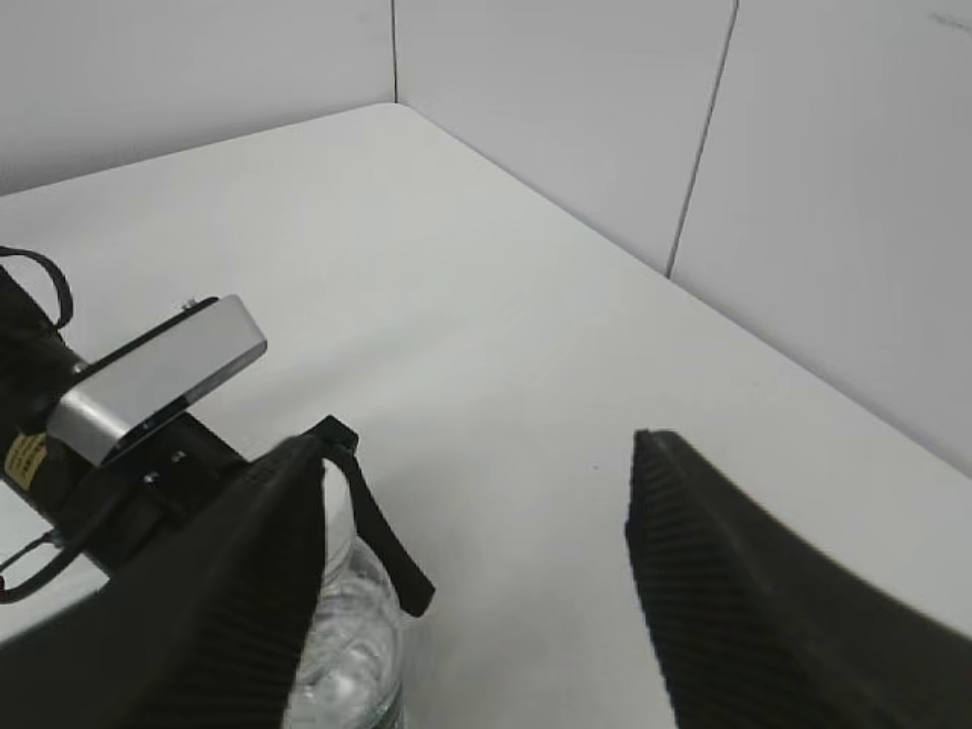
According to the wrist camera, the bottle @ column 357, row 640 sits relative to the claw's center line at four inches down.
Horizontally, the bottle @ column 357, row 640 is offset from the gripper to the left.
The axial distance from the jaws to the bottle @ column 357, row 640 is three inches.
